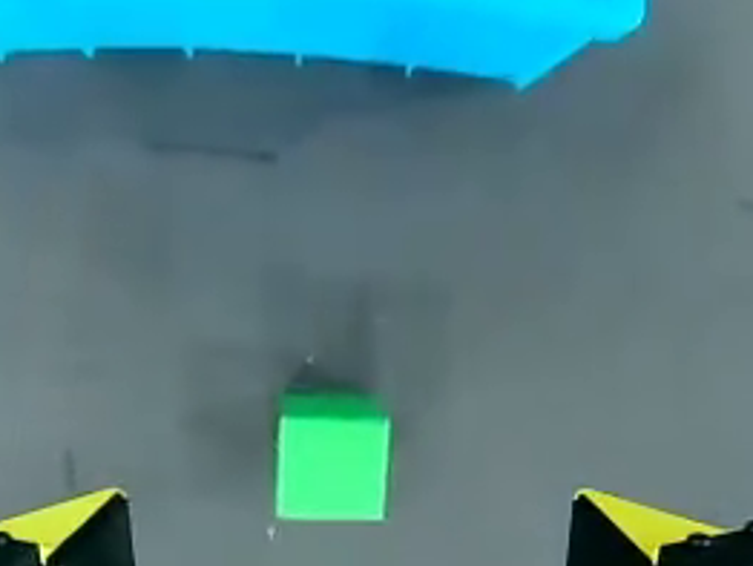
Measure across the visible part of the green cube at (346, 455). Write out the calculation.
True size ≈ 2.9 cm
Edges: (277, 455), (389, 455)
Apparent size = 389 - 277 = 112 px
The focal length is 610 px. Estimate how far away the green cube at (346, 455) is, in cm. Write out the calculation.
Depth = focal length * true size / apparent size = 610 * 2.9 / 112 = 15.8 cm
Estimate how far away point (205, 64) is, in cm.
17.3
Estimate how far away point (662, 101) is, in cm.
19.2
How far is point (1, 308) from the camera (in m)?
0.168
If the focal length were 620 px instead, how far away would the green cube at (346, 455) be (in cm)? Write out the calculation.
Depth = focal length * true size / apparent size = 620 * 2.9 / 112 = 16.1 cm
